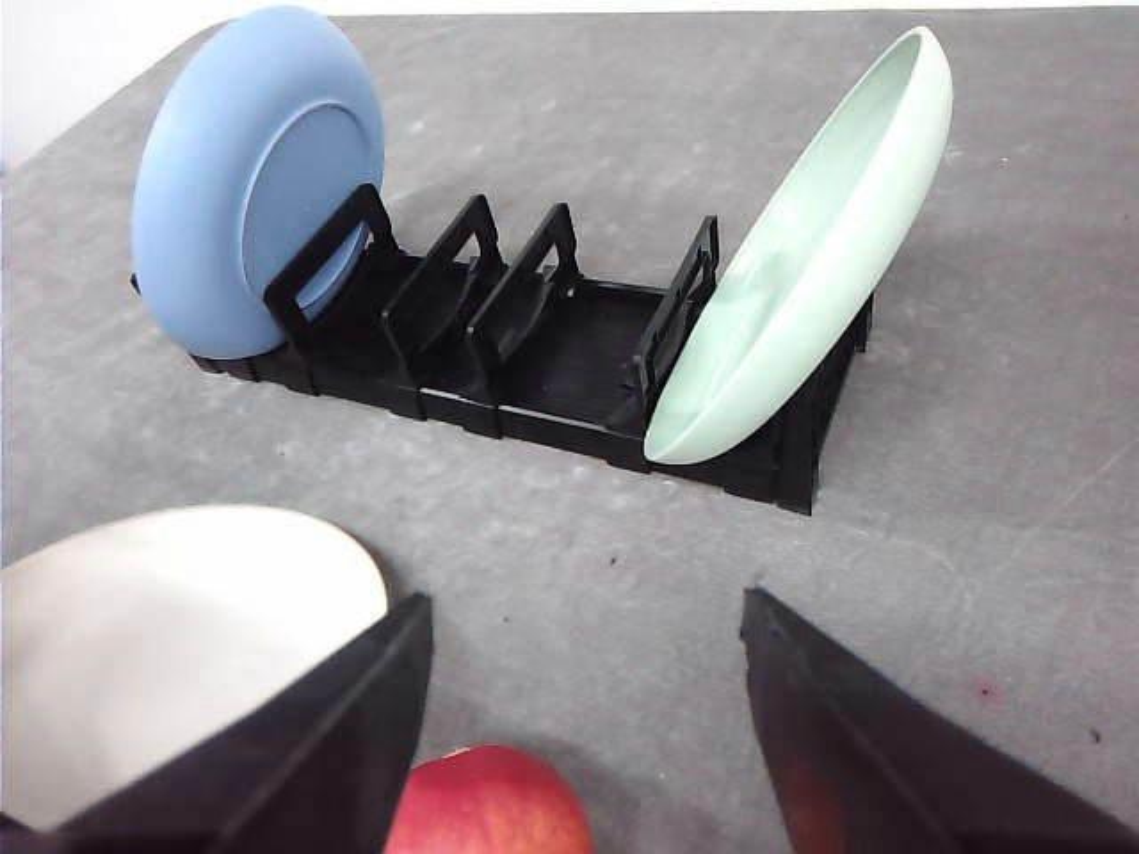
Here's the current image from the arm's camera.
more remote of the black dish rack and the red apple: the black dish rack
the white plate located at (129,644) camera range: 39.5 cm
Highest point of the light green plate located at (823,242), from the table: 17.2 cm
